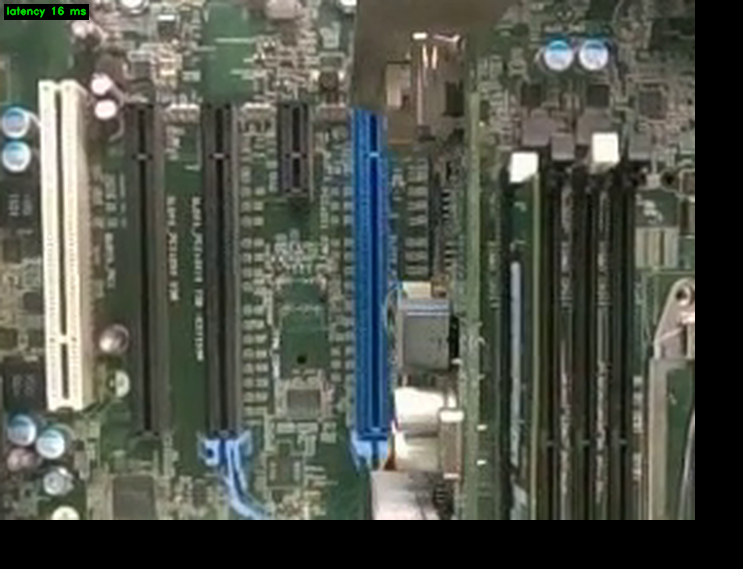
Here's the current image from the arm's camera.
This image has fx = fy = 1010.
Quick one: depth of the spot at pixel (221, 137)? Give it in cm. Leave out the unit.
27.6
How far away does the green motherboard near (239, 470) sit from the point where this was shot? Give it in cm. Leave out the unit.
26.5
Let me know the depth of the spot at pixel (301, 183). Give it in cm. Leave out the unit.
27.2
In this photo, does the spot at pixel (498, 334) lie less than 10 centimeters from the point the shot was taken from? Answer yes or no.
no
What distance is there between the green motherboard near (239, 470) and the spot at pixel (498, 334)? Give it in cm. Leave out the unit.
8.0
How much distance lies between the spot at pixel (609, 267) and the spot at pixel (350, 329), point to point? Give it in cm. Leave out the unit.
7.4
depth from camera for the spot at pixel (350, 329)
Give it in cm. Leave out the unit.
28.0
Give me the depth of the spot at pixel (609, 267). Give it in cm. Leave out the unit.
28.0
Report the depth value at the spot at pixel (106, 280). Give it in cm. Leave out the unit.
27.7
